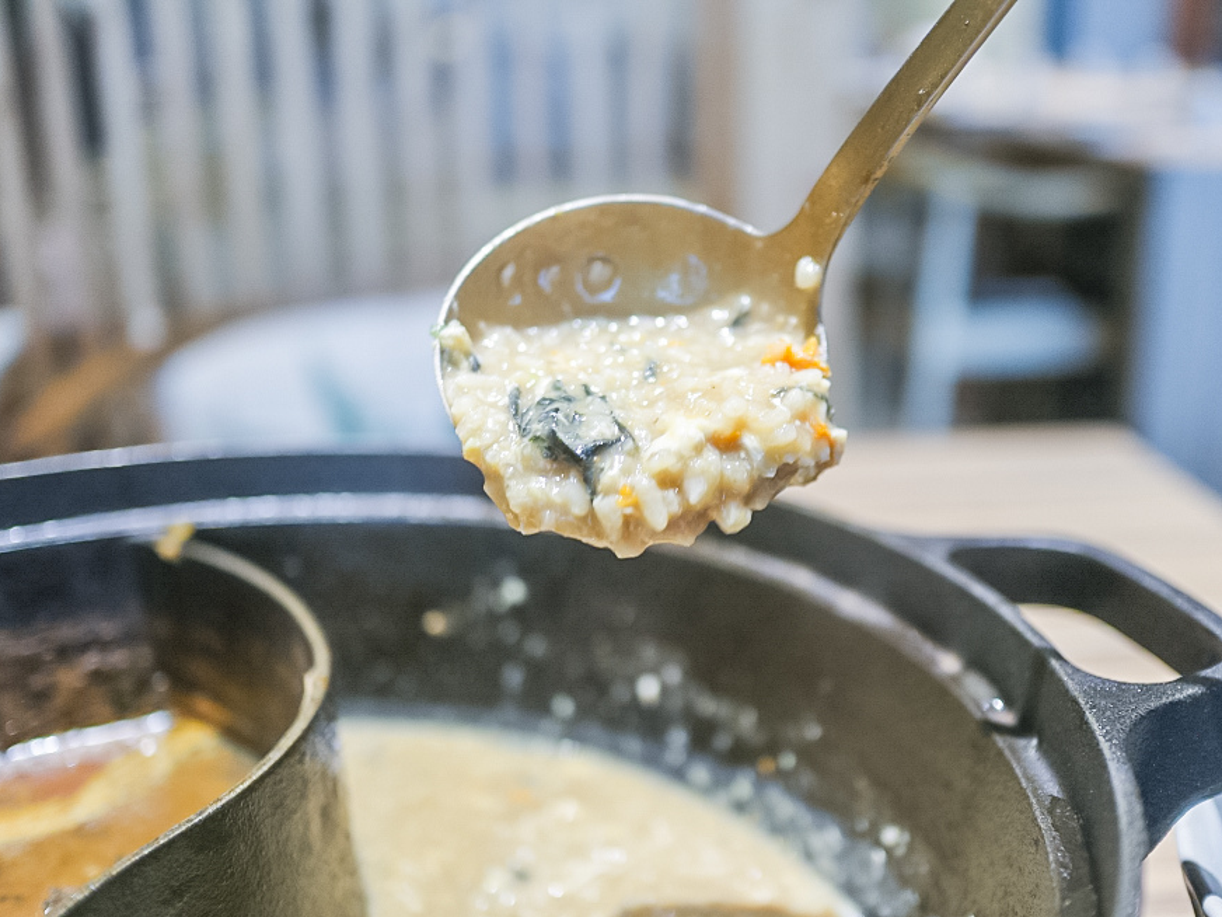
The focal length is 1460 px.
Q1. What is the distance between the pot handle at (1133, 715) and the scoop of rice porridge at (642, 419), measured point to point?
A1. 12.4 cm

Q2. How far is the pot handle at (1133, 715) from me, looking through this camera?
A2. 28.3 cm

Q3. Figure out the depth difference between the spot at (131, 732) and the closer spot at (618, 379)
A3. 7.3 cm

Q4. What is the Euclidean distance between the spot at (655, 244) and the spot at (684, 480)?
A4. 7.6 cm

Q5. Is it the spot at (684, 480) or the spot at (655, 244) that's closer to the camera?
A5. The spot at (684, 480)

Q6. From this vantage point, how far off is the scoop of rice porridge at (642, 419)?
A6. 33.3 cm

